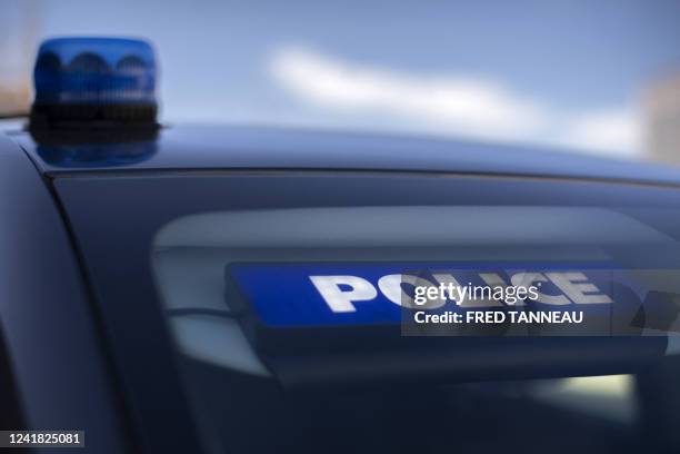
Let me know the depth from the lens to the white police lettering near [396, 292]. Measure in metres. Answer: The white police lettering near [396, 292] sits about 1.338 metres away.
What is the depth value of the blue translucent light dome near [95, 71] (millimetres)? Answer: About 1847 millimetres.
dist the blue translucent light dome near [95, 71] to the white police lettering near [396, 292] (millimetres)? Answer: Somewhere around 654 millimetres.
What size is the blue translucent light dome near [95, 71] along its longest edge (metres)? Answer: Around 0.141 metres long.
